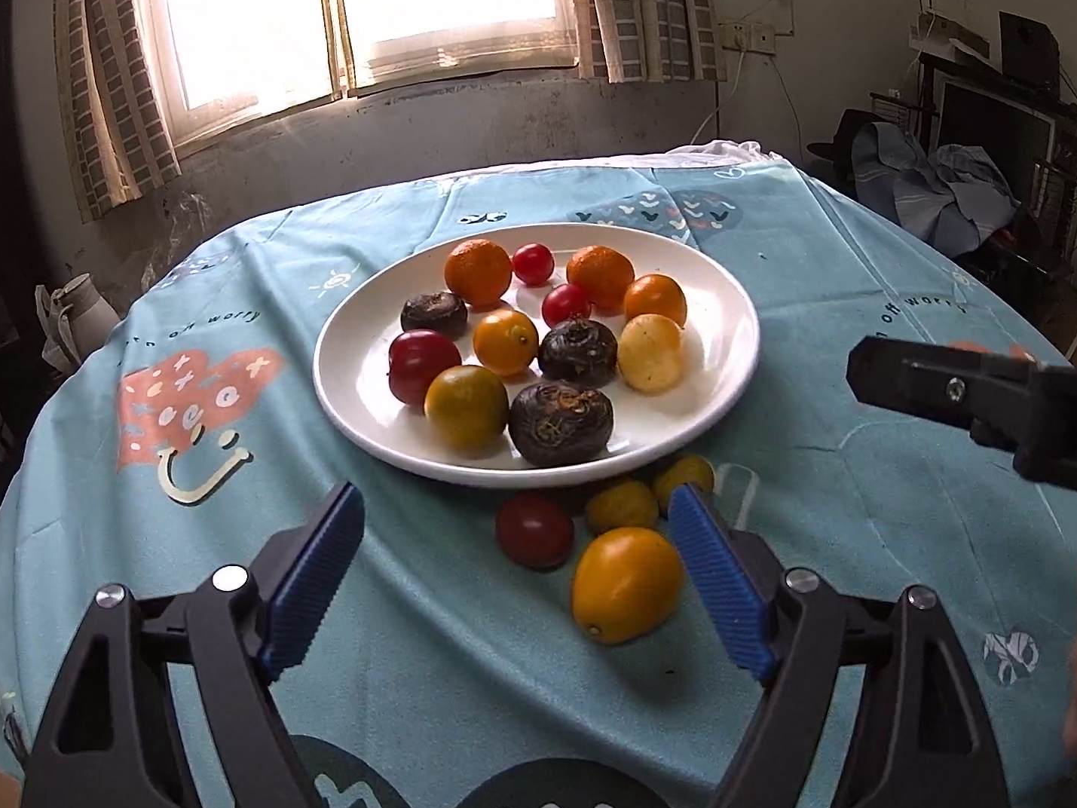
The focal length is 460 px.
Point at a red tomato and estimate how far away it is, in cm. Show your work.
Position in the image: (420, 354)
Opposite edges: (392, 393), (441, 335)
Apparent span = sqrt((441 - 392)^2 + (393 - 335)^2) = 76 px
True span ≈ 3.8 cm
Distance from the camera = focal length * true span / apparent span = 460 * 3.8 / 76 = 23.0 cm
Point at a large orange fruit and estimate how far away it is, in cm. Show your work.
Position in the image: (478, 265)
Opposite edges: (452, 251), (505, 291)
Apparent span = sqrt((505 - 452)^2 + (291 - 251)^2) = 66 px
True span ≈ 4.5 cm
Distance from the camera = focal length * true span / apparent span = 460 * 4.5 / 66 = 31.4 cm
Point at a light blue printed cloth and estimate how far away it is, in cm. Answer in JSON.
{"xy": [454, 718], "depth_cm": 12.2}
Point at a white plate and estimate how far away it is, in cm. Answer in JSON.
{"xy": [722, 320], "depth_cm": 25.4}
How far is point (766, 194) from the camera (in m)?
0.422
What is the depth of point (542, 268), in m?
0.327
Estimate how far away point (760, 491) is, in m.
0.175
